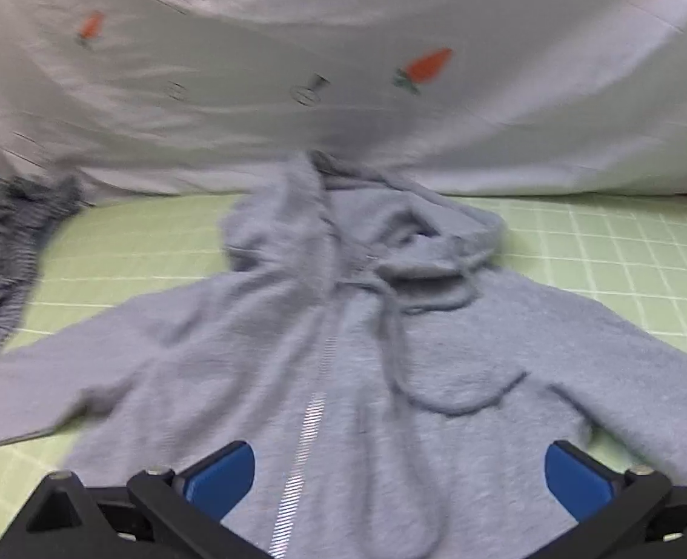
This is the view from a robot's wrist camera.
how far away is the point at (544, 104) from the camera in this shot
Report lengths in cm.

39.1 centimeters

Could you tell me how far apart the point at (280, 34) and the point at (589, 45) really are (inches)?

12.2 inches

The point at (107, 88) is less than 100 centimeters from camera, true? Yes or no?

yes

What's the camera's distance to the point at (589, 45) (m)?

0.336 meters

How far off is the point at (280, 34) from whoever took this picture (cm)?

42.6 centimeters

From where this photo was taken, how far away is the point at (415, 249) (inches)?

14.6 inches

